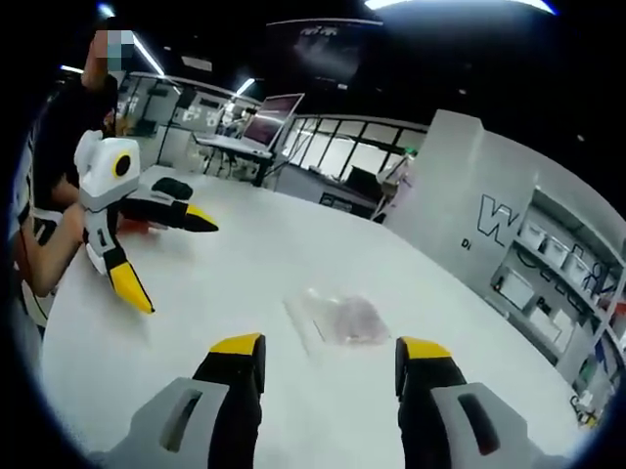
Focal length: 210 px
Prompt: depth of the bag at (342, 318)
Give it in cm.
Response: 27

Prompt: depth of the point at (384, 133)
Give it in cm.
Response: 397

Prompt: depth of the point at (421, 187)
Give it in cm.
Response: 265

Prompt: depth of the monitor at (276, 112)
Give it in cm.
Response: 65

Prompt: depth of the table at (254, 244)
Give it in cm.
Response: 35

